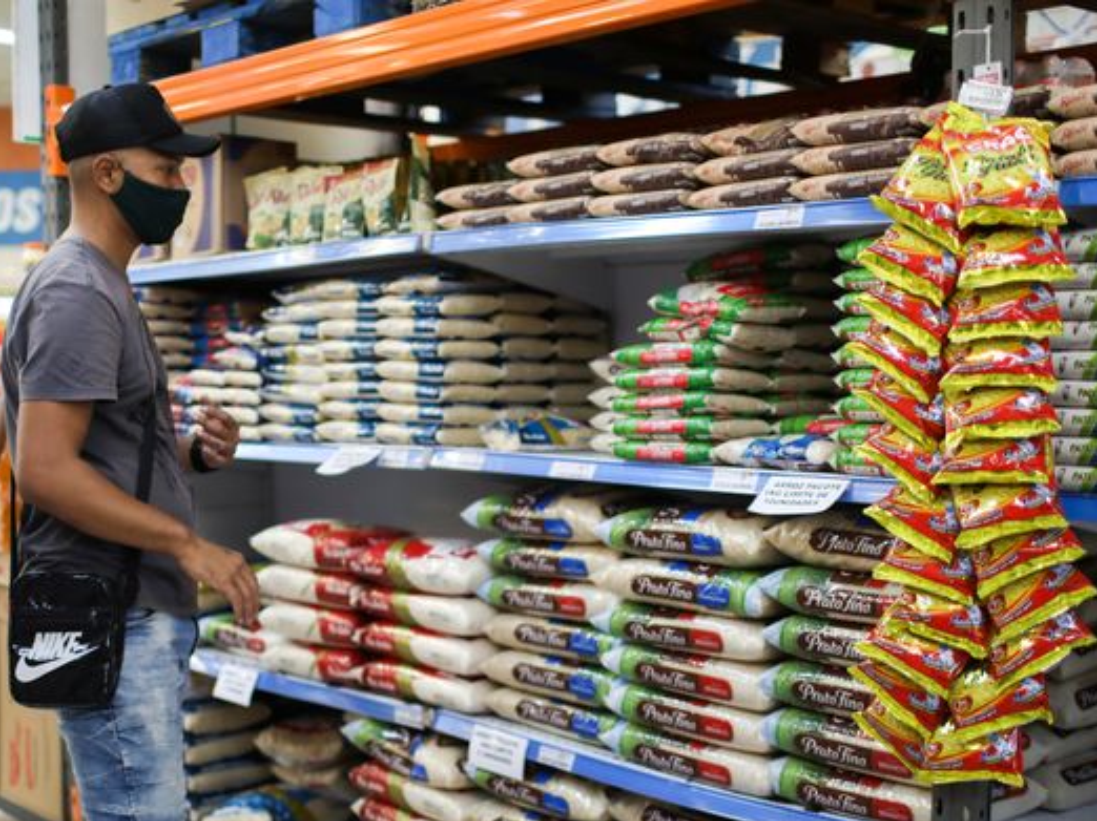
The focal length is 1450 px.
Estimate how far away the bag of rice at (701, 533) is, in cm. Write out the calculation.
Edges: (601, 528), (775, 548)
Actual span ≈ 34.9 cm
Span in pixels = √((775 − 601)² + (548 − 528)²) = 175 px
Distance from the camera = focal length × actual span / span in pixels = 1450 × 34.9 / 175 = 289.2 cm
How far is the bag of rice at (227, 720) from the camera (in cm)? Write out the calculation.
Edges: (183, 720), (270, 712)
Actual span ≈ 26.2 cm
Span in pixels = √((270 − 183)² + (720 − 712)²) = 87 px
Distance from the camera = focal length × actual span / span in pixels = 1450 × 26.2 / 87 = 436.7 cm
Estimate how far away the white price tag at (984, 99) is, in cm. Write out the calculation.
Edges: (958, 90), (1011, 104)
Actual span ≈ 8.1 cm
Span in pixels = √((1011 − 958)² + (104 − 90)²) = 55 px
Distance from the camera = focal length × actual span / span in pixels = 1450 × 8.1 / 55 = 213.5 cm
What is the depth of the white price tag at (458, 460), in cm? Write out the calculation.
Edges: (431, 458), (485, 461)
Actual span ≈ 12.1 cm
Span in pixels = √((485 − 431)² + (461 − 458)²) = 54 px
Distance from the camera = focal length × actual span / span in pixels = 1450 × 12.1 / 54 = 324.9 cm
